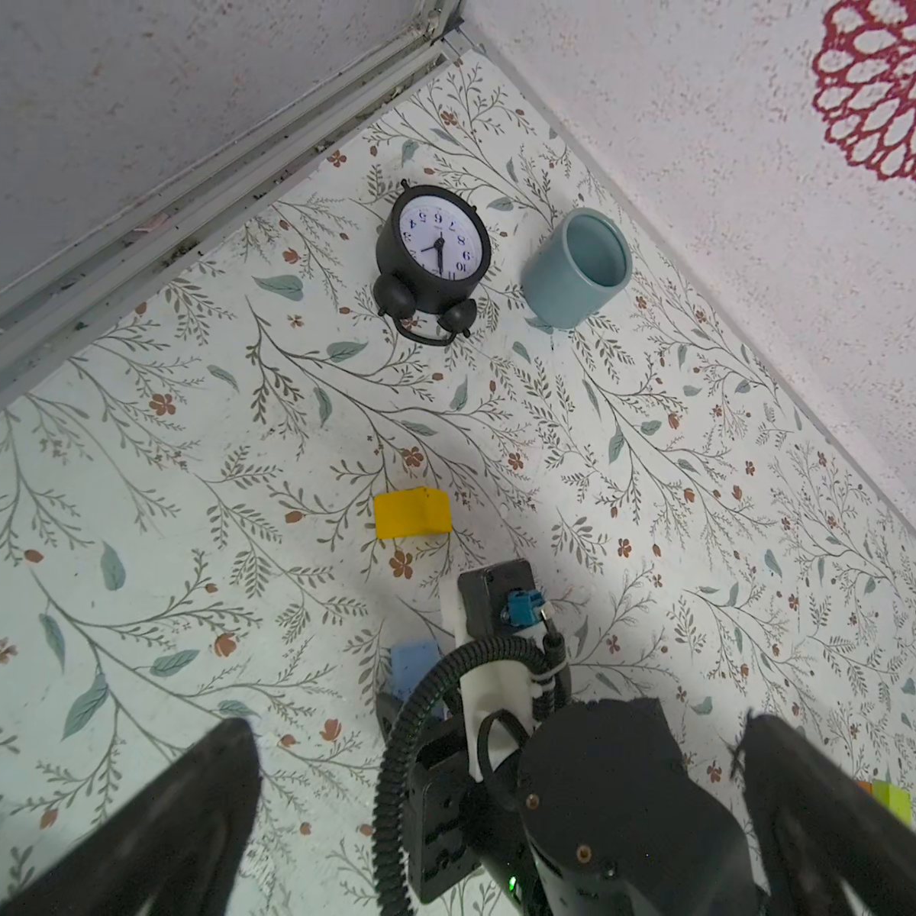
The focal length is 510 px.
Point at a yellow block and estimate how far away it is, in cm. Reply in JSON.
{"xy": [410, 513], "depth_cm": 36.1}
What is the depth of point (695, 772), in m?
0.445
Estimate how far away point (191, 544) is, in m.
0.312
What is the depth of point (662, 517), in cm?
50.1
